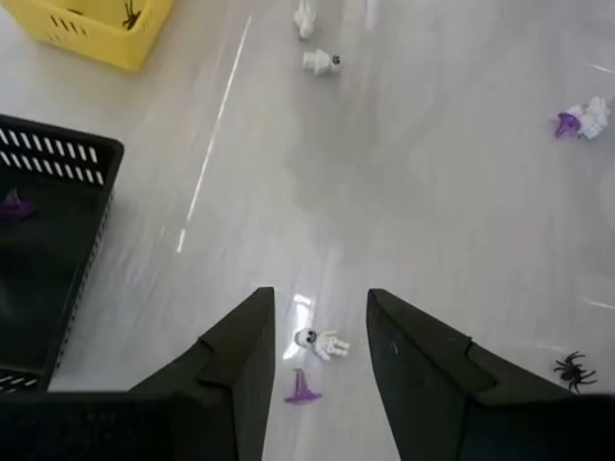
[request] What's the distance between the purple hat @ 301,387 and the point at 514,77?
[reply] 14 in.
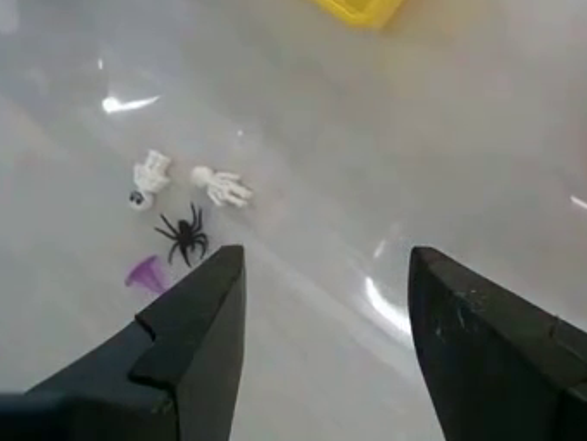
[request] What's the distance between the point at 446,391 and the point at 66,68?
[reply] 13 in.
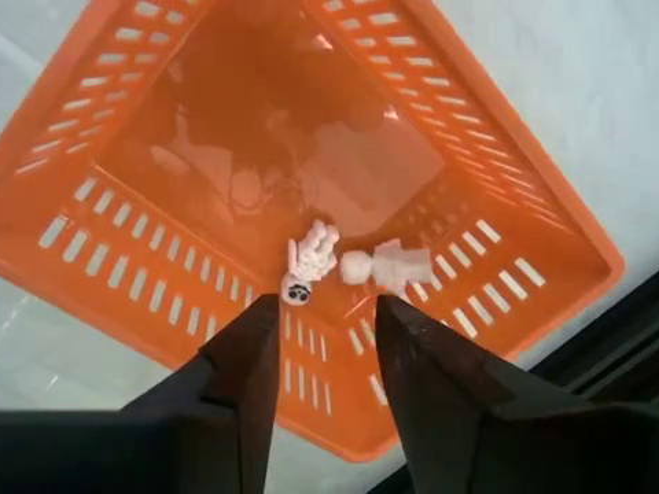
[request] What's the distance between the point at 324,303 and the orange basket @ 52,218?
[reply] 4 in.
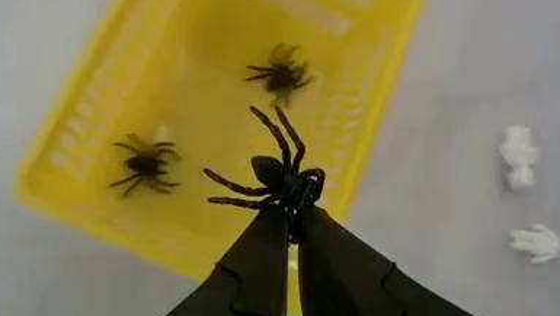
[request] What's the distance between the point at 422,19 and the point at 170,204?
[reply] 7 in.
